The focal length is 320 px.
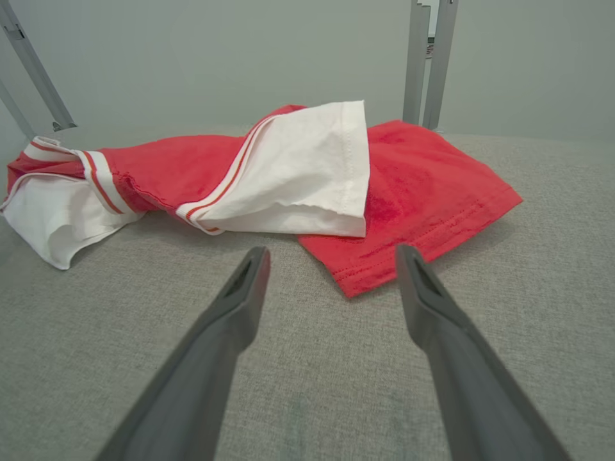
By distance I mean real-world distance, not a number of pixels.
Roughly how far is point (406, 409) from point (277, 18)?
27.94 inches

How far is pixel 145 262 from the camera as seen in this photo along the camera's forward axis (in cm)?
24.1

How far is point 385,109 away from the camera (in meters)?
0.68

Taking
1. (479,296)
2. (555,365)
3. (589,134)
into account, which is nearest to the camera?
(555,365)

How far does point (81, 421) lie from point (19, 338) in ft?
0.29

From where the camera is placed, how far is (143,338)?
19.5 centimetres

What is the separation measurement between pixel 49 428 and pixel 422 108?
73.0 centimetres

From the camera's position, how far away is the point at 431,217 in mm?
199

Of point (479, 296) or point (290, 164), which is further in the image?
point (290, 164)

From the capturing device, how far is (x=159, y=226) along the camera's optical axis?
271mm

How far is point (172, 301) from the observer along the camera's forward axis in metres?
0.21

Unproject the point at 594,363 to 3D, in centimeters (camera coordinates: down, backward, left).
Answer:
(6.9, -15.1, -14.8)

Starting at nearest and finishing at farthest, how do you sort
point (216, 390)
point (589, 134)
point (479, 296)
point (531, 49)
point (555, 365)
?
point (216, 390)
point (555, 365)
point (479, 296)
point (531, 49)
point (589, 134)

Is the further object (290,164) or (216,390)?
(290,164)

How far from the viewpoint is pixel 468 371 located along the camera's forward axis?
0.212 ft

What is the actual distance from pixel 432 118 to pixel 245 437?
0.69 m

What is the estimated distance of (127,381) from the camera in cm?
17.8

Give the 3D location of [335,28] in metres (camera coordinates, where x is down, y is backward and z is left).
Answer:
(-0.397, -0.610, -0.055)

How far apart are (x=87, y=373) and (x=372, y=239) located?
18.9cm

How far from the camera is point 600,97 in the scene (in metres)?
0.55

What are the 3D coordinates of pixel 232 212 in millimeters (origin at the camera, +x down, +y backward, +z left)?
(-12, -221, 51)

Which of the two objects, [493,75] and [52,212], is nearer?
[52,212]

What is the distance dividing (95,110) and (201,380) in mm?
1091
